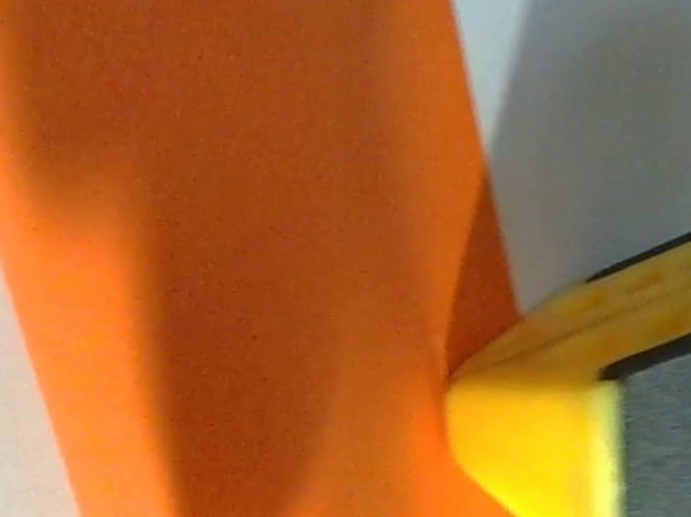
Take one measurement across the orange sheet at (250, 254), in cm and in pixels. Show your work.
Real size ≈ 8.0 cm
Edges: (16, 304), (489, 204)
Apparent size = √((489 − 16)² + (304 − 204)²) = 483 px
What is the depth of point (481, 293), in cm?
14.9
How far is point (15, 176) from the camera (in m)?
0.10
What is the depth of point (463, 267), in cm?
14.6
